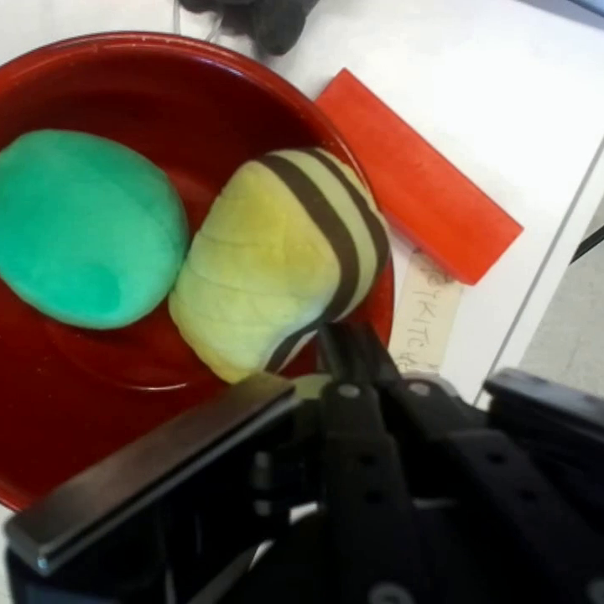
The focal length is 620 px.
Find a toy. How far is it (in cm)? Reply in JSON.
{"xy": [288, 260], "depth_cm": 16.0}
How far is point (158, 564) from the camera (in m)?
0.09
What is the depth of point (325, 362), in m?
0.15
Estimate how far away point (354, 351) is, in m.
0.15
